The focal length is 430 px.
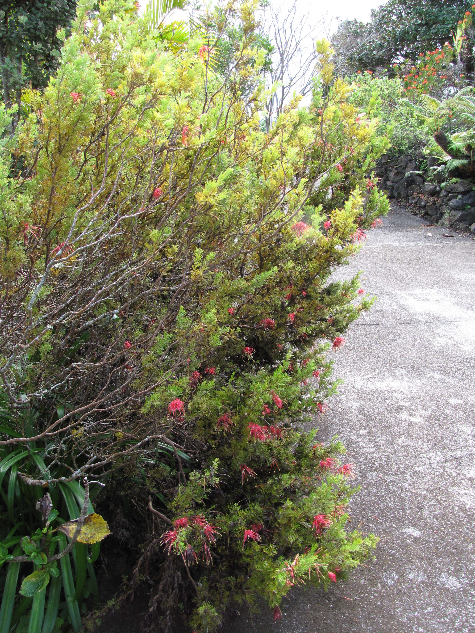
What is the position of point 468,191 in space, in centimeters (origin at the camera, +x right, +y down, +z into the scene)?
(553, -298, 1034)

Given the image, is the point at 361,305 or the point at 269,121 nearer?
the point at 361,305

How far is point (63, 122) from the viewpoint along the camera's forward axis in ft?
5.23

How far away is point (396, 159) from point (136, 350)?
13378 millimetres

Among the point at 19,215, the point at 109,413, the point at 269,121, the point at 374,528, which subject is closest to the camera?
the point at 19,215

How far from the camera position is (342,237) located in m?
2.66

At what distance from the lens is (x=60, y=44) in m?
4.77

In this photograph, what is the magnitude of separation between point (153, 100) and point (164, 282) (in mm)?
920

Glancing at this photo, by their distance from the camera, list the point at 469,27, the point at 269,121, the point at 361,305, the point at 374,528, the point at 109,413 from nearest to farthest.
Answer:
the point at 109,413, the point at 374,528, the point at 361,305, the point at 269,121, the point at 469,27

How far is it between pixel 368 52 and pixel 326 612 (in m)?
21.9

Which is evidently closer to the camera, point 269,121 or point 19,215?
point 19,215

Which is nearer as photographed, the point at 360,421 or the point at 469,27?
the point at 360,421

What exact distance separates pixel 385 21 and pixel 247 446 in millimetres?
23154

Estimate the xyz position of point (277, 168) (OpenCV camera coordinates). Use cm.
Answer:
(22, -80, 232)

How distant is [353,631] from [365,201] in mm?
2901

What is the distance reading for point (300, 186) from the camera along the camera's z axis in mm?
2529

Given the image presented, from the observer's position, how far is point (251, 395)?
1.99 m

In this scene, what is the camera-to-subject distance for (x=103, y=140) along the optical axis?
217cm

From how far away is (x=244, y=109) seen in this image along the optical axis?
2.57 m

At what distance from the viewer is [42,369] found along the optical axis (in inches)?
76.2

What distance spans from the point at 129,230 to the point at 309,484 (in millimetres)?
1517

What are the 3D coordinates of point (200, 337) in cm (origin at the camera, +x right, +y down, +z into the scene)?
(-15, 9, 180)

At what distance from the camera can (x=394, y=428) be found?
345cm
